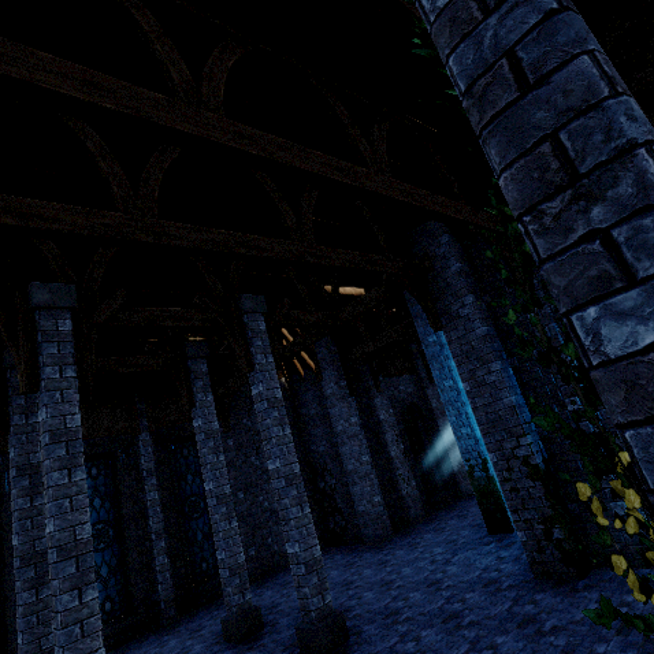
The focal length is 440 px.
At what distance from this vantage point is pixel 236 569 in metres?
10.8

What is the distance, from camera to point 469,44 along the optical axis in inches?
67.6

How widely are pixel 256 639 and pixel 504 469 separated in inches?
264

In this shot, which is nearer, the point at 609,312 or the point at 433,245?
the point at 609,312

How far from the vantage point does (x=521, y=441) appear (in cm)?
872

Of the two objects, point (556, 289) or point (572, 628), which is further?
point (572, 628)

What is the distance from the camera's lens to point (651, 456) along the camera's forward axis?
4.27 ft

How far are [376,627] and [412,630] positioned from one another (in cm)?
92

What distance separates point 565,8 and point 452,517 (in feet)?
57.5

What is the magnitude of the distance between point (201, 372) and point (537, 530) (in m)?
8.81

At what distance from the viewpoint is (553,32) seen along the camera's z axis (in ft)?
4.87

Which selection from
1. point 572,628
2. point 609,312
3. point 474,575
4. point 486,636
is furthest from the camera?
point 474,575

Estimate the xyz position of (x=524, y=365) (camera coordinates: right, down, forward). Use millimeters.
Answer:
(4181, 812, 9147)

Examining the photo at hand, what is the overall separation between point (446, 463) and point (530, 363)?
12486mm

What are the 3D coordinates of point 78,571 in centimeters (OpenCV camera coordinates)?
(-349, 343, 641)

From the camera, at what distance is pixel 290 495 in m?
9.02

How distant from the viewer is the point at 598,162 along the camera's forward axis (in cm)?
138

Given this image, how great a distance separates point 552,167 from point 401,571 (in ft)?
41.3

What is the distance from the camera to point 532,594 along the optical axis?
8.00 meters

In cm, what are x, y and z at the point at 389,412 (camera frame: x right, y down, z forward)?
(266, 361, 1867)

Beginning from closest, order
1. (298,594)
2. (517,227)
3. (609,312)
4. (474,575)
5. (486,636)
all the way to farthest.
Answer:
(609,312) < (517,227) < (486,636) < (298,594) < (474,575)

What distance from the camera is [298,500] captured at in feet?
29.9

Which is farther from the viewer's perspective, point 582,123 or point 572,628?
point 572,628
